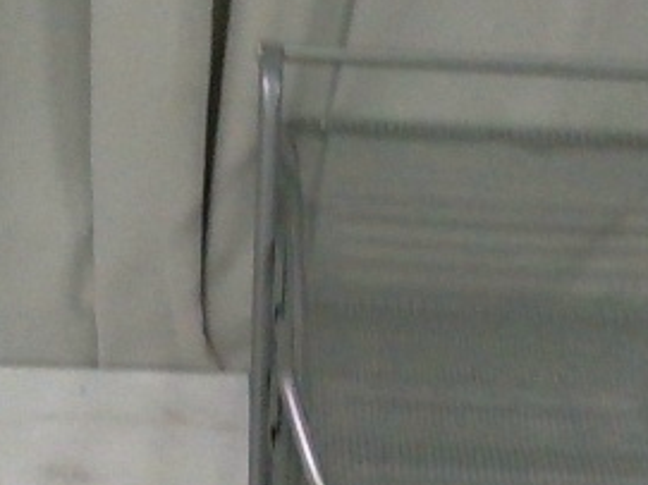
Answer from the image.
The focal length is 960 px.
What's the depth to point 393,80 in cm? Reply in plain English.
I'd say 57.1 cm.
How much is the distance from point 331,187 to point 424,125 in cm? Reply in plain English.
Estimated: 6.5 cm.
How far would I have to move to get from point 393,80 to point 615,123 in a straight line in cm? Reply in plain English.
About 13.2 cm apart.
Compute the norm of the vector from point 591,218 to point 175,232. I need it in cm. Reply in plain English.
Approximately 25.5 cm.
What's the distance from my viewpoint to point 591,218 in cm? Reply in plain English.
It's 61.4 cm away.
